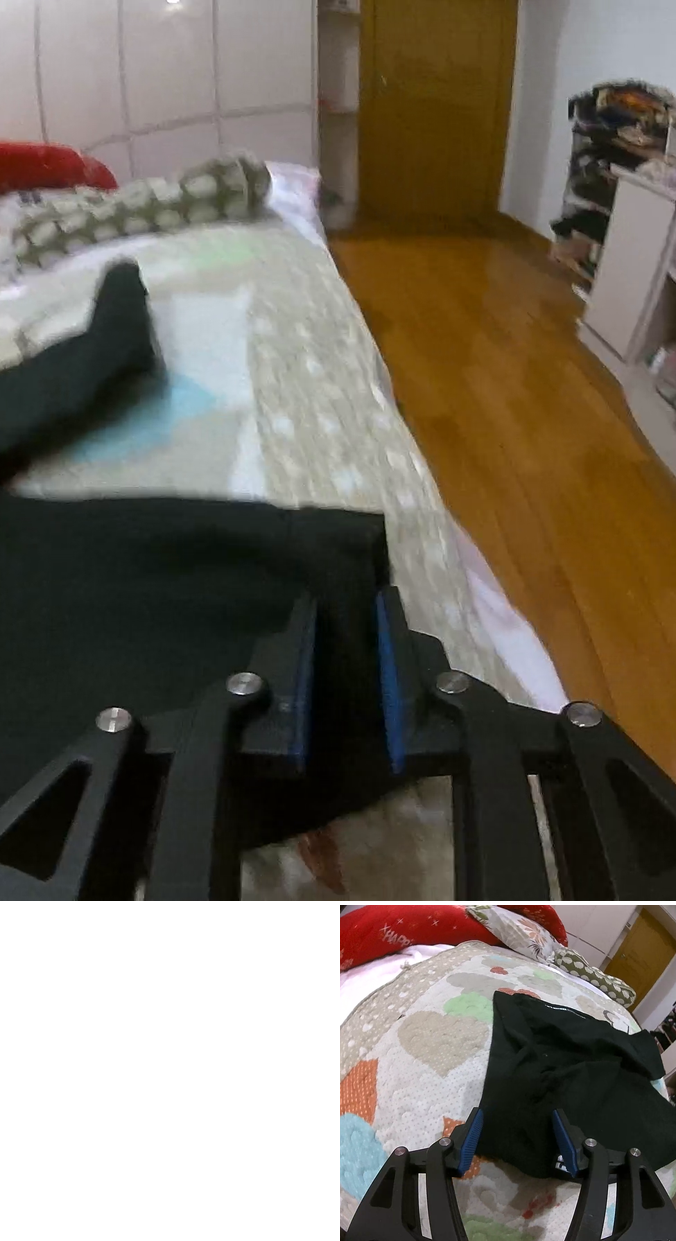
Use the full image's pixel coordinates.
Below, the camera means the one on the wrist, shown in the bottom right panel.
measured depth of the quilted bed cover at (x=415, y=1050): 17 centimetres.
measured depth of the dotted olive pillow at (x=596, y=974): 51 centimetres.
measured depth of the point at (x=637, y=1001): 205 centimetres.
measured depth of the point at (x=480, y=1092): 16 centimetres.
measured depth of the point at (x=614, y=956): 162 centimetres.
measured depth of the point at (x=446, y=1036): 19 centimetres.
